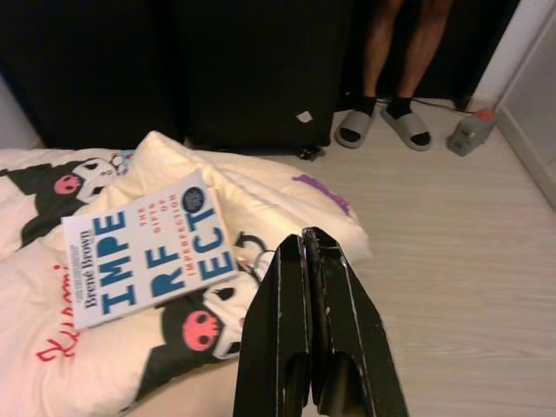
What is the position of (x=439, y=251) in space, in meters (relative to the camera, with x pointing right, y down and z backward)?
(0.426, 0.121, -0.994)

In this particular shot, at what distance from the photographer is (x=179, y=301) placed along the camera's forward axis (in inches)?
15.39

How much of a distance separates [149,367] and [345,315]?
0.34m

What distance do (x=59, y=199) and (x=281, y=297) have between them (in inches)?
22.10

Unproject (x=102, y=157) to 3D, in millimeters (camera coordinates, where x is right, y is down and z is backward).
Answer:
(-300, -82, -585)

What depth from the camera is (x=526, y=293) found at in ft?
3.00

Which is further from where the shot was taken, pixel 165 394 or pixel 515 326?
pixel 515 326

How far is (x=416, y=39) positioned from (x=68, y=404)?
1282mm

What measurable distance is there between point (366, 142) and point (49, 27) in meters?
1.00

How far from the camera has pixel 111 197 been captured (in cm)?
48.0

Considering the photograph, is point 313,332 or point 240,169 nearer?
point 313,332

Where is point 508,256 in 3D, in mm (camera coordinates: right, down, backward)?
(614, 135, -986)

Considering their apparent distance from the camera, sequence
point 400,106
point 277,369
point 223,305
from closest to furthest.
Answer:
1. point 277,369
2. point 223,305
3. point 400,106

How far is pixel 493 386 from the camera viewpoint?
784 mm

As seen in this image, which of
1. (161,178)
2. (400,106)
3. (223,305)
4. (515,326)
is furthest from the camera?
(400,106)

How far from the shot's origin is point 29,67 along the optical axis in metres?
0.91

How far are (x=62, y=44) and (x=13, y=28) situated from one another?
103 mm

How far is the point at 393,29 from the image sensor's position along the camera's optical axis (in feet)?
3.92

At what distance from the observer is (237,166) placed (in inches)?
22.33

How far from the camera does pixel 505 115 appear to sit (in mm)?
1345

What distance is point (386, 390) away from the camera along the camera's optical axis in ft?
0.21

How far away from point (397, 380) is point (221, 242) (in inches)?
14.00

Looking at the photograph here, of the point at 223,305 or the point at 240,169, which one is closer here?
the point at 223,305
